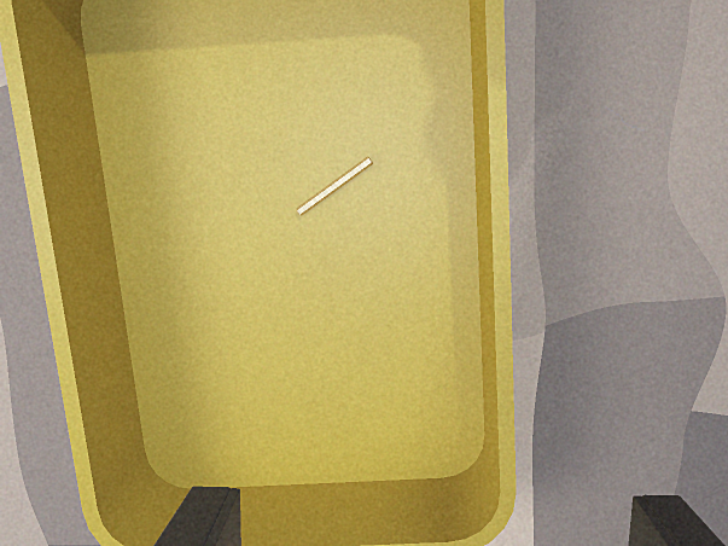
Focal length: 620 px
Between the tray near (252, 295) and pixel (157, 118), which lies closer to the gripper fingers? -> The tray near (252, 295).
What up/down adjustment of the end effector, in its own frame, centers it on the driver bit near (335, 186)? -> Up by 2.1 inches.
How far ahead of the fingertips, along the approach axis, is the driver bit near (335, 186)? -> About 4.6 inches.
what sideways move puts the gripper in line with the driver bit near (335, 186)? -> Left by 1.1 inches.
